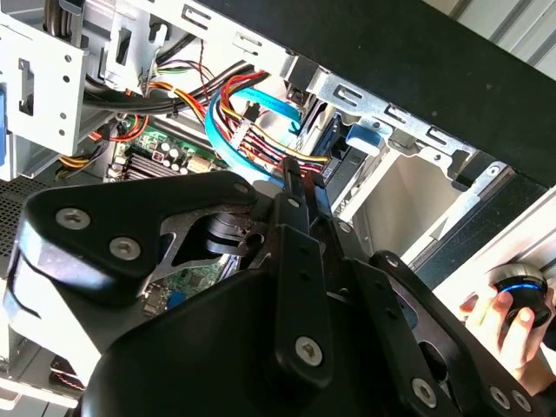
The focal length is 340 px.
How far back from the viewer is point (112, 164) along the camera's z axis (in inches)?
13.96

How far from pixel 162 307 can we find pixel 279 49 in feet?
1.349

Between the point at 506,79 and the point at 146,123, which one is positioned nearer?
the point at 506,79

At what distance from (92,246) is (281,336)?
1.62 inches

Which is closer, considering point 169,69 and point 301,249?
point 301,249

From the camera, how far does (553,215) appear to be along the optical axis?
1.209 ft

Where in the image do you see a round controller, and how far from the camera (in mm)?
(517, 296), 392 mm

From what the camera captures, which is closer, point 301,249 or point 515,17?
point 301,249

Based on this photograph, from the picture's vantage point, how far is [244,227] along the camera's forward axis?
0.372 feet

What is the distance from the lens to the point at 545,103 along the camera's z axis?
138 mm

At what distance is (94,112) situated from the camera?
27.9 centimetres

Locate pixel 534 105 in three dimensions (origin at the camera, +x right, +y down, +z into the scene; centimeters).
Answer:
(10.5, -4.1, 13.8)

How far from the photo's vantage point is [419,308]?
4.16 inches

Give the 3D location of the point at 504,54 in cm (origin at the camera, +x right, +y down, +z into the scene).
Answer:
(8.6, -5.8, 12.9)

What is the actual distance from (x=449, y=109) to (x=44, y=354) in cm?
43.9

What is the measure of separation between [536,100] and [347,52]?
7.9 cm

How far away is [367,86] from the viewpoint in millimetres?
140

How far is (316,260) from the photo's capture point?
0.301 feet
